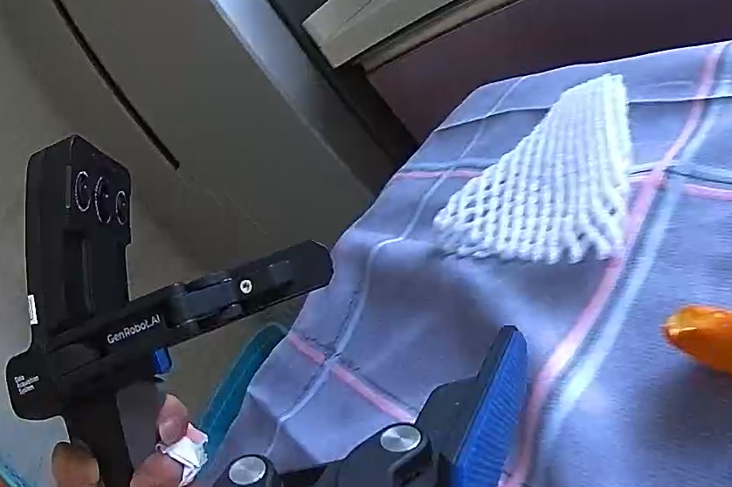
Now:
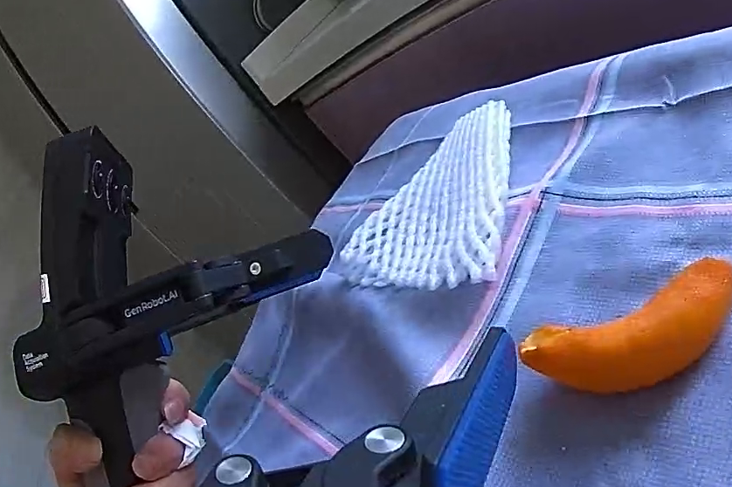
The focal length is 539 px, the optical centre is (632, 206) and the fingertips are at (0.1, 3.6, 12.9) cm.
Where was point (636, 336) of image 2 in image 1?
out of view
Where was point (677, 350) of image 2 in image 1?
out of view
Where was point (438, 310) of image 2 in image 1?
[555, 285]
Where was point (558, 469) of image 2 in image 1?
[700, 455]
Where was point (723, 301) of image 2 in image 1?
out of view
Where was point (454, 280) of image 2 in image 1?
[578, 254]
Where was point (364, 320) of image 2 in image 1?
[461, 292]
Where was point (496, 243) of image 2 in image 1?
[623, 219]
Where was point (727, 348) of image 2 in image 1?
out of view
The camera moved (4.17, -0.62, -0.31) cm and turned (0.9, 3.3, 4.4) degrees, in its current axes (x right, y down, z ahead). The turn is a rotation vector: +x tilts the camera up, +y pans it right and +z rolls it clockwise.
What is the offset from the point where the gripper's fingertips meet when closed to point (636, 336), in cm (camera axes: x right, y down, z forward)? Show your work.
In image 1: out of view, so can't triangulate
Depth by eye ≈ 15.3 cm
Right of the camera = (x - centre x) · depth / focal length = (636 - 632) · 15.3 / 539 = 0.1 cm
Down from the camera = (y - centre y) · depth / focal length = (336 - 206) · 15.3 / 539 = 3.7 cm
From the fingertips = (right, down, depth) - fingertips = (0.1, 3.7, 15.3) - (0.1, 3.6, 12.9) = (0.0, 0.1, 2.4) cm
If I closed now, would that point be between the fingertips? no
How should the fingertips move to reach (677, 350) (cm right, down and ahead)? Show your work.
In image 1: out of view, so can't triangulate
Depth by eye ≈ 15.4 cm
Right of the camera = (x - centre x) · depth / focal length = (677 - 632) · 15.4 / 539 = 1.3 cm
Down from the camera = (y - centre y) · depth / focal length = (350 - 206) · 15.4 / 539 = 4.1 cm
From the fingertips = (right, down, depth) - fingertips = (1.3, 4.1, 15.4) - (0.1, 3.6, 12.9) = (1.2, 0.5, 2.5) cm
If I closed now, would that point be between the fingertips? no
